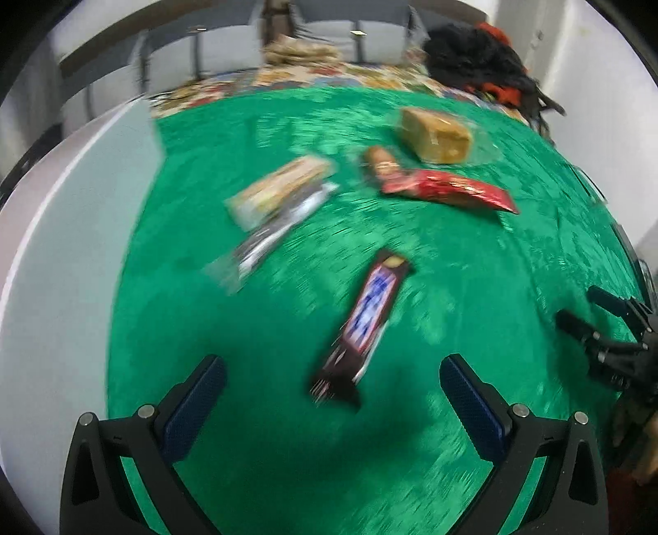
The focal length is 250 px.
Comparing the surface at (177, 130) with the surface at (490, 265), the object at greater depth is the surface at (177, 130).
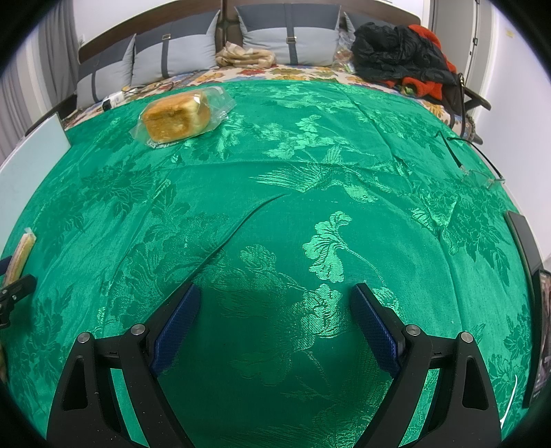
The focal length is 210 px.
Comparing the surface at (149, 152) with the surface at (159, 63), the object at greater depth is the surface at (159, 63).
